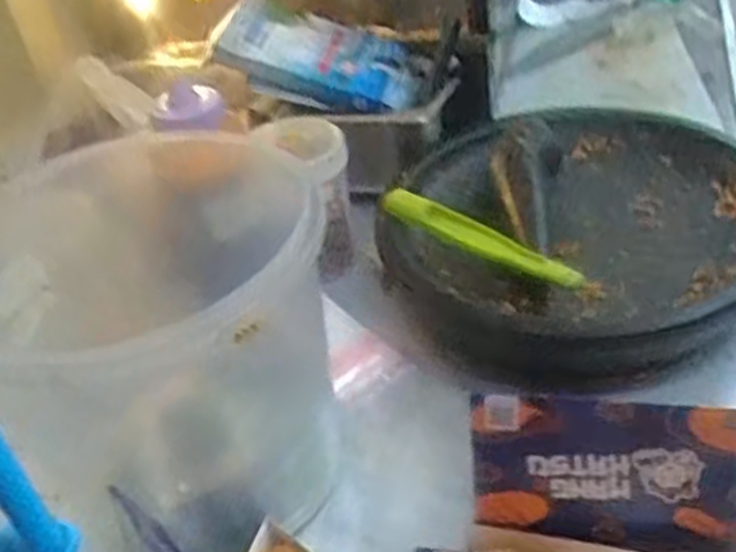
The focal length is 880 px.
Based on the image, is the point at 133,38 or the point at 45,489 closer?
the point at 45,489

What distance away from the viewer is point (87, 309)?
26.88 inches

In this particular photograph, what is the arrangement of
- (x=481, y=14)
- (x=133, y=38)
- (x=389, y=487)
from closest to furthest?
(x=389, y=487) → (x=481, y=14) → (x=133, y=38)

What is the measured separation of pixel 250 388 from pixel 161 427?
0.239ft

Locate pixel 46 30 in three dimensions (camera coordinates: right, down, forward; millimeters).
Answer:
(-377, -288, 1092)

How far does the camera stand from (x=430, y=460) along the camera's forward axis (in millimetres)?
686

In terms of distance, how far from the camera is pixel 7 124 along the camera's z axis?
1002 millimetres

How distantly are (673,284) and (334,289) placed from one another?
0.311 meters

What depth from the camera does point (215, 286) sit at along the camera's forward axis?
755mm

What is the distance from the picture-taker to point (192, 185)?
727mm

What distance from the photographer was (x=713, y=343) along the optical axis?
2.332 ft

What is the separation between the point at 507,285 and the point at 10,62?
59.5cm

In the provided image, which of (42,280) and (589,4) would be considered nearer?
(42,280)

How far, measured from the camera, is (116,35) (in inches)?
43.31

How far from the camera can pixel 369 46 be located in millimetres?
985

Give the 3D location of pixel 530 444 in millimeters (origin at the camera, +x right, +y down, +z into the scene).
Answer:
(99, 103, 524)

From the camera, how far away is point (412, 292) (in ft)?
2.413

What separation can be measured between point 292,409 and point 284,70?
0.398m

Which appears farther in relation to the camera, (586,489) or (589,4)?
(589,4)

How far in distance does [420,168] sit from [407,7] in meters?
0.181

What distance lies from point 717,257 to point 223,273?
0.428 m

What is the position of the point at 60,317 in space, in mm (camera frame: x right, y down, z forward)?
(-228, 32, 670)

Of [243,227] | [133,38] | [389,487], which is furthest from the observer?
[133,38]
